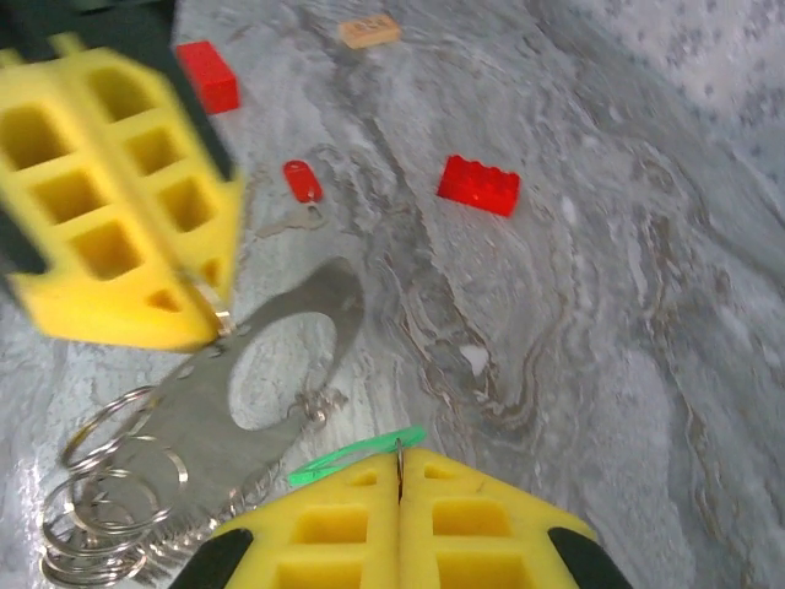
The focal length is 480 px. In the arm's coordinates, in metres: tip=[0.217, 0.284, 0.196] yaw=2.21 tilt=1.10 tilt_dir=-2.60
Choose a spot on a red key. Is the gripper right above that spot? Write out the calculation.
Red key: pixel (301, 178)
Where the gripper would land: (333, 584)
Error right in the image: about -0.045 m
Error up in the image: about 0.276 m
Image right, in the arm's axes = (cos(yaw), sin(yaw)) = (cos(2.21), sin(2.21)) = (-0.597, 0.803)
Image up, in the arm's axes = (-sin(yaw), cos(yaw)) = (-0.803, -0.597)
Move = error right * image right + error up * image up = -0.045 * (-0.597, 0.803) + 0.276 * (-0.803, -0.597) = (-0.195, -0.201) m
New position = tip + move = (0.217, 0.284) + (-0.195, -0.201) = (0.022, 0.083) m
Length of the move = sqrt((-0.195)^2 + (-0.201)^2) = 0.280 m
Lined up (within 0.02 m)? 0.280 >= 0.02, so no
